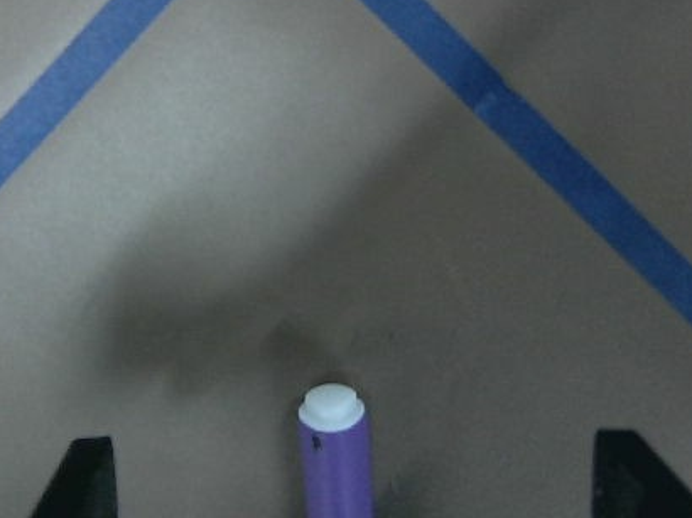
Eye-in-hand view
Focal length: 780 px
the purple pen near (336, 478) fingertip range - 21 millimeters
